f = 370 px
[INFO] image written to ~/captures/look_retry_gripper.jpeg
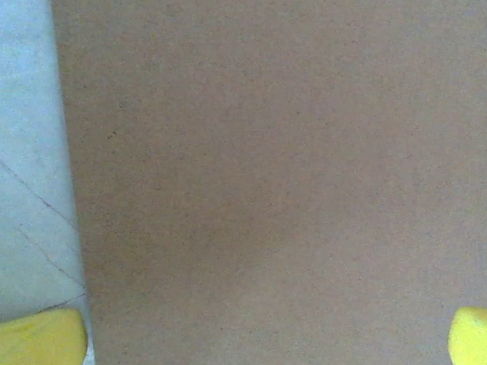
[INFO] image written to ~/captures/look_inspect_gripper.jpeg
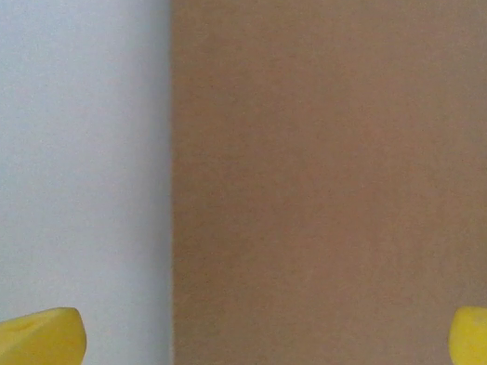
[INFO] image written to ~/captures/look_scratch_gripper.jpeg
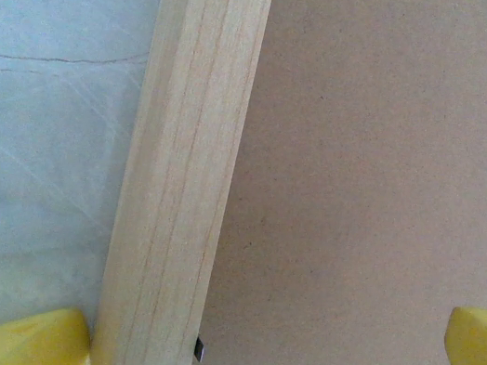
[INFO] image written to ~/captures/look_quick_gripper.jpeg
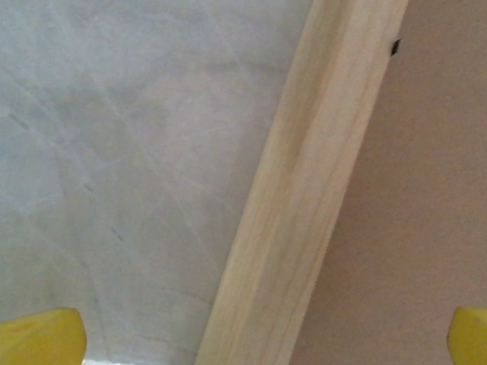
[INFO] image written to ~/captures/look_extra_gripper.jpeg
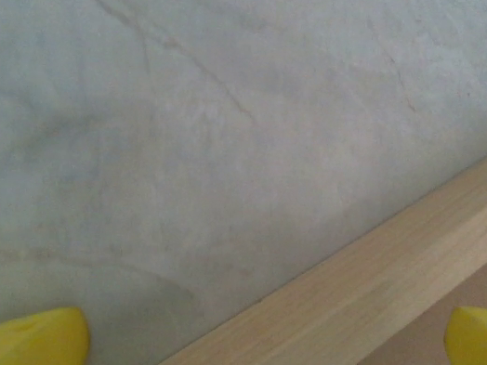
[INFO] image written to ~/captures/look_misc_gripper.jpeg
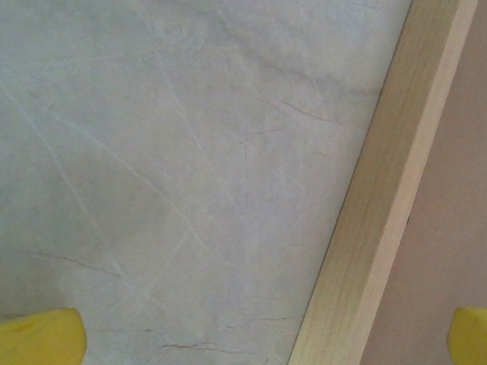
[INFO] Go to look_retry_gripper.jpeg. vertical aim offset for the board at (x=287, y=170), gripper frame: Up 0.030 m.
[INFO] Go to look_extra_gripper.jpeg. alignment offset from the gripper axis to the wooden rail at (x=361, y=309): Right 0.024 m and up 0.005 m.
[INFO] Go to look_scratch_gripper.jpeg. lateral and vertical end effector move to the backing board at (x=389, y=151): Right 0.049 m and up 0.023 m.
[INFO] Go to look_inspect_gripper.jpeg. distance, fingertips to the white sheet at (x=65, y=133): 0.102 m.
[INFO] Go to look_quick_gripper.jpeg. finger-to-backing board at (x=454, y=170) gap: 0.112 m.
